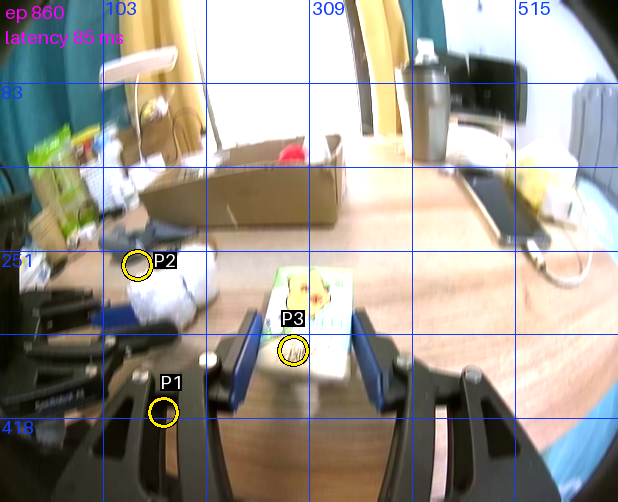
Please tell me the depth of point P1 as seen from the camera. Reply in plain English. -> In this image, the depth of point P1 is roughly 6.1 centimeters.
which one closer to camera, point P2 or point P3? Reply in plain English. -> Of point P2 and point P3, the one in front from the camera's view is point P3.
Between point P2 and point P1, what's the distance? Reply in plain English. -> From point P2 to point P1 it is 24.2 centimeters.
